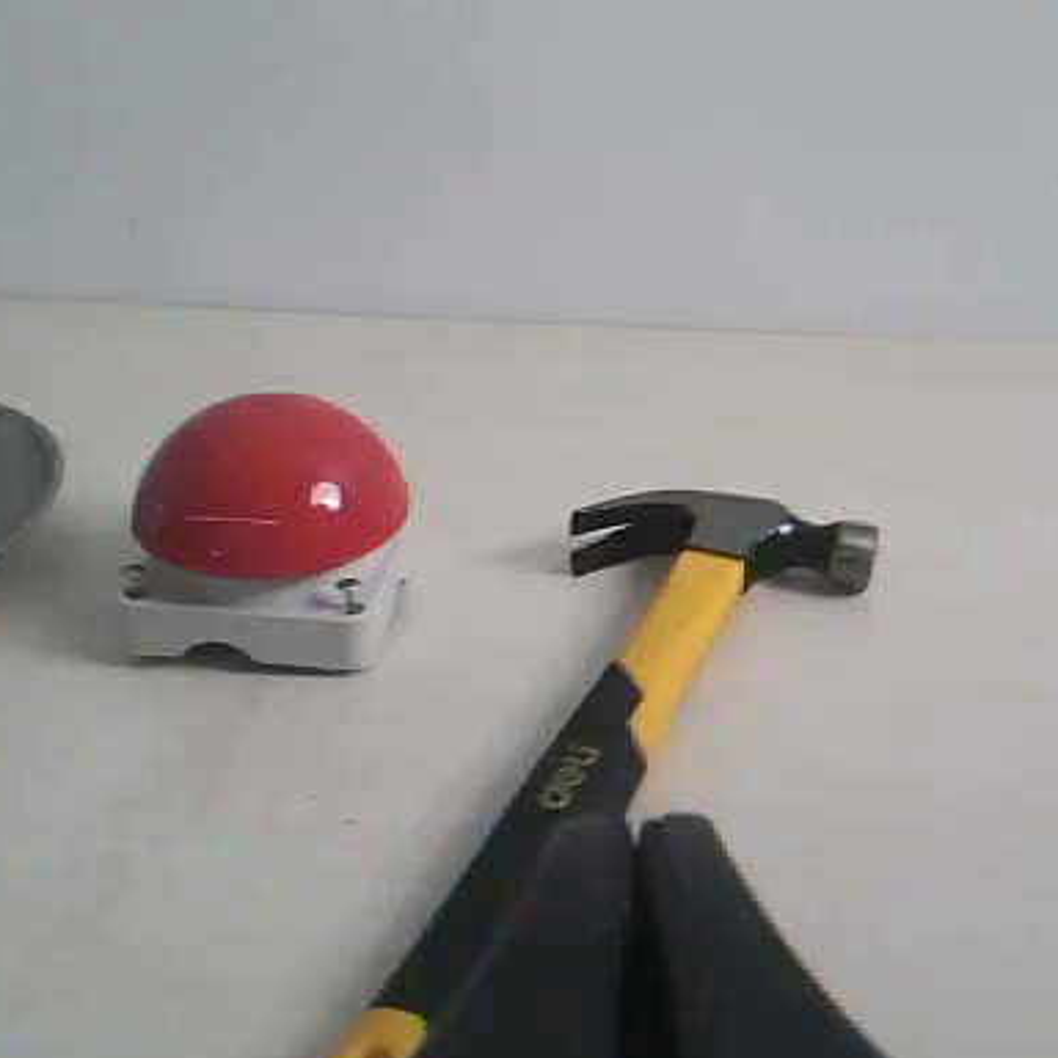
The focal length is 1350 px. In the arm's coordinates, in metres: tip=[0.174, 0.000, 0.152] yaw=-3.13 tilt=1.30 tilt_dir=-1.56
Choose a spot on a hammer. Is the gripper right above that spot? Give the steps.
Hammer: at (626, 731)
Where the gripper would land: below the image
Gap right in the image ≈ 0.001 m
Gap up in the image ≈ 0.207 m
Image right, in the arm's axes = (cos(yaw), sin(yaw)) = (cos(-3.13), sin(-3.13)) = (-1.000, -0.012)
Image up, in the arm's axes = (-sin(yaw), cos(yaw)) = (0.012, -1.000)
Move = gap right · image right + gap up · image up = 0.001 · (-1.000, -0.012) + 0.207 · (0.012, -1.000) = (0.001, -0.207) m
Goal = tip + move = (0.174, 0.000) + (0.001, -0.207) = (0.175, -0.207) m
Length of the move = √(0.001² + (-0.207)²) = 0.207 m
Lined up (within 0.02 m)? 0.207 ≥ 0.02, so no
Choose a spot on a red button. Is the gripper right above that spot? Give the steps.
Red button: at (268, 489)
Where the gripper would land: below the image
Gap right in the image ≈ -0.109 m
Gap up in the image ≈ 0.274 m
Image right, in the arm's axes = (cos(yaw), sin(yaw)) = (cos(-3.13), sin(-3.13)) = (-1.000, -0.012)
Image up, in the arm's axes = (-sin(yaw), cos(yaw)) = (0.012, -1.000)
Move = gap right · image right + gap up · image up = -0.109 · (-1.000, -0.012) + 0.274 · (0.012, -1.000) = (0.112, -0.273) m
Goal = tip + move = (0.174, 0.000) + (0.112, -0.273) = (0.286, -0.273) m
Length of the move = √(0.112² + (-0.273)²) = 0.295 m
Lined up (within 0.02 m)? 0.295 ≥ 0.02, so no
